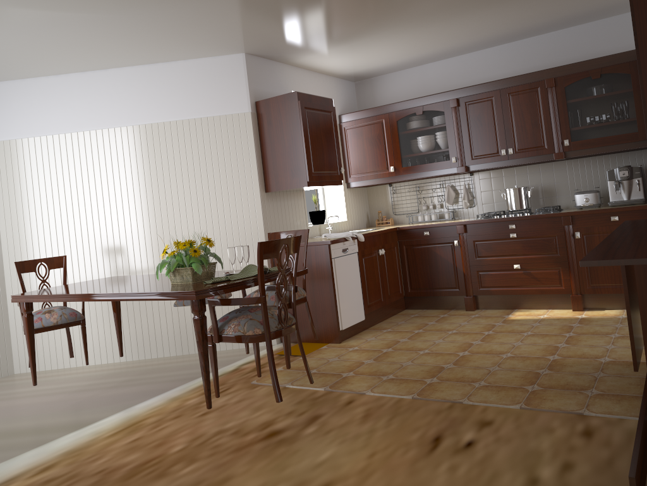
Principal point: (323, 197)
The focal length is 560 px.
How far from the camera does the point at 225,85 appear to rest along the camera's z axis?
4702 millimetres

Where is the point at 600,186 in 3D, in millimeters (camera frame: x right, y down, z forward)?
(2470, -106, 4979)

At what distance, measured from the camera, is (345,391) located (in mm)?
3227

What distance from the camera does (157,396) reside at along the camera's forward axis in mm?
3571

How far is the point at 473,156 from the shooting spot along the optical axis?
5128 millimetres

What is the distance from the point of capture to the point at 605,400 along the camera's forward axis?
104 inches

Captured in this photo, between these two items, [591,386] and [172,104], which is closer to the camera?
[591,386]

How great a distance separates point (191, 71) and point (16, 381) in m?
2.84

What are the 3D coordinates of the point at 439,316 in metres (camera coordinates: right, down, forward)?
(1.03, 1.05, 4.95)

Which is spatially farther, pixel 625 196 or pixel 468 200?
pixel 468 200

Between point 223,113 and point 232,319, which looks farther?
point 223,113

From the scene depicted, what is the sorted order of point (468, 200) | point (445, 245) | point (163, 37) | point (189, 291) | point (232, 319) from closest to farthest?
1. point (189, 291)
2. point (232, 319)
3. point (163, 37)
4. point (445, 245)
5. point (468, 200)

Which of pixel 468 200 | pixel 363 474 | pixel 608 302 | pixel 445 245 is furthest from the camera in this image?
pixel 468 200

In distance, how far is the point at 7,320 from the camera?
15.3 ft

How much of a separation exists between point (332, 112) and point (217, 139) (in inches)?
40.5

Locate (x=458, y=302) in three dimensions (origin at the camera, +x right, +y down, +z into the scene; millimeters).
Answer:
(1246, 964, 5160)

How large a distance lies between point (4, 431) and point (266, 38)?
3175mm

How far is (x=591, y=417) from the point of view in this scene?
8.22 feet

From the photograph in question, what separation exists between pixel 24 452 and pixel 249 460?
127cm

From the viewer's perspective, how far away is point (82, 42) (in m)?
4.01

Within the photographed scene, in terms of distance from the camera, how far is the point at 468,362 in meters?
3.49

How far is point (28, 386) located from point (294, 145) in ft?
8.94

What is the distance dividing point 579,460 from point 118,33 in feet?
12.1
